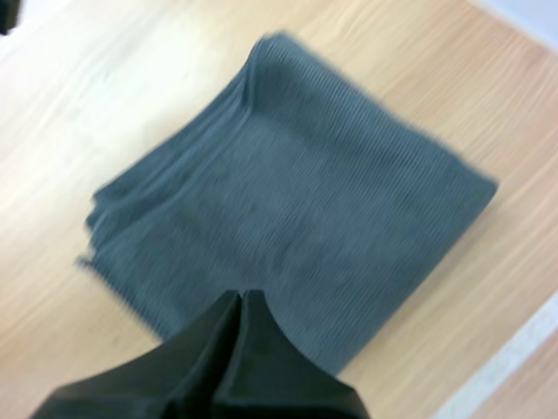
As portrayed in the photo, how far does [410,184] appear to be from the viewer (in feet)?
0.649

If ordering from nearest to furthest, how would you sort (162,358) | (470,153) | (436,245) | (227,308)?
(162,358)
(227,308)
(436,245)
(470,153)

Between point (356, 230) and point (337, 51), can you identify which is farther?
point (337, 51)

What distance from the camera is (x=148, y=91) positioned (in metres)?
0.267

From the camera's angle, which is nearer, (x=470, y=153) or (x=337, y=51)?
(x=470, y=153)

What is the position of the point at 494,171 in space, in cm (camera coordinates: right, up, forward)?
(13.2, 2.6, 20.9)

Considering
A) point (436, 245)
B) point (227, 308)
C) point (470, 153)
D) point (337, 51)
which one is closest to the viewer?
point (227, 308)

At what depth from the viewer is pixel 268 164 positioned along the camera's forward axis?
22.6 centimetres

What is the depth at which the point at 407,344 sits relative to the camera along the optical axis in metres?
0.192

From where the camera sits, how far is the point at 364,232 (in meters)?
0.199

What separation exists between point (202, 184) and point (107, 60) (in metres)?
0.155

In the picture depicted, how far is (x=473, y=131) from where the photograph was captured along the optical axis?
0.218 metres

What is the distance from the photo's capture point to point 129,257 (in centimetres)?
22.1

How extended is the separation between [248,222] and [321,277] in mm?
57

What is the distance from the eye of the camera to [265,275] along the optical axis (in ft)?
0.674

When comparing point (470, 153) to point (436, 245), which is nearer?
point (436, 245)

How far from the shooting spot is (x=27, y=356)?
22.6 centimetres

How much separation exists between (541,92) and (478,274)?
127 mm

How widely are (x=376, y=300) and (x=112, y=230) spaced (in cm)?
17.7

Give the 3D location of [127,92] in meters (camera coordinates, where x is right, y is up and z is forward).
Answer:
(-0.125, 0.097, 0.270)

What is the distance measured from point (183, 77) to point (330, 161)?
141 mm

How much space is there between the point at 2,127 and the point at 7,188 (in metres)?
0.058

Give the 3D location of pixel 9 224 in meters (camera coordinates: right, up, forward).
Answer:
(-0.209, -0.009, 0.255)
